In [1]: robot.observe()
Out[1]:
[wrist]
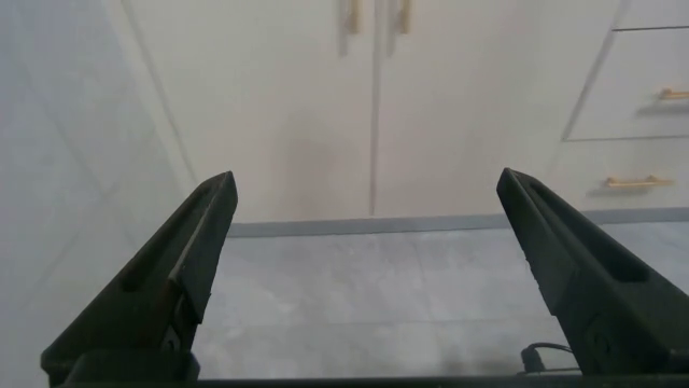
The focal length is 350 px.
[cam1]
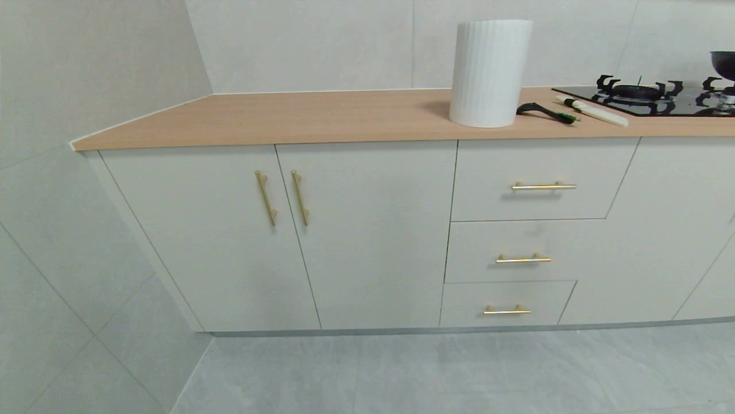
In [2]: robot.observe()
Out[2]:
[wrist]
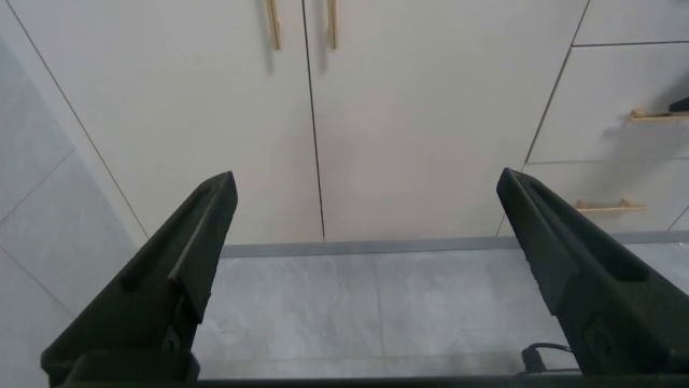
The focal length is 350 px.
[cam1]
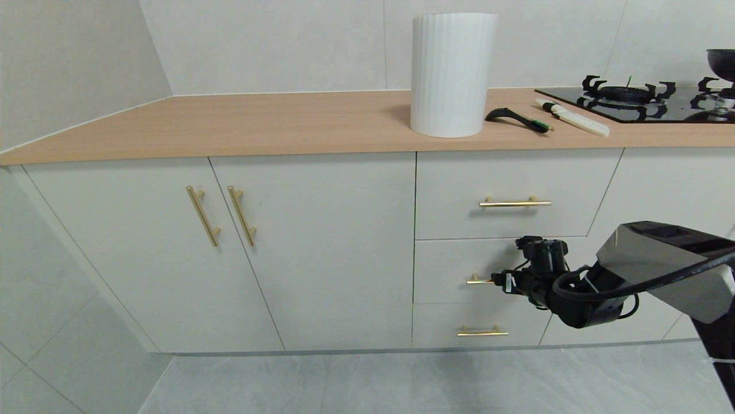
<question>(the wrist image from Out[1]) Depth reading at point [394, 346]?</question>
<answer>About 770 mm</answer>
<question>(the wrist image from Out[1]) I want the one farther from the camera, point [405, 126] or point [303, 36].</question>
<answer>Point [405, 126]</answer>
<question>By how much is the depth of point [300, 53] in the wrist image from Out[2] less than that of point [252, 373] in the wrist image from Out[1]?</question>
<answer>196 mm</answer>
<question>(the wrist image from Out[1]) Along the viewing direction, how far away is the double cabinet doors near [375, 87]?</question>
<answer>About 680 mm</answer>
